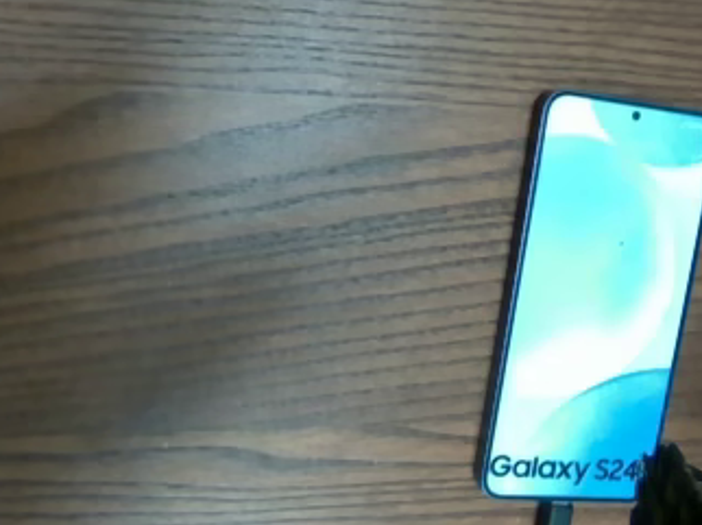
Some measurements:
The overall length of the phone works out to 15.6 cm.
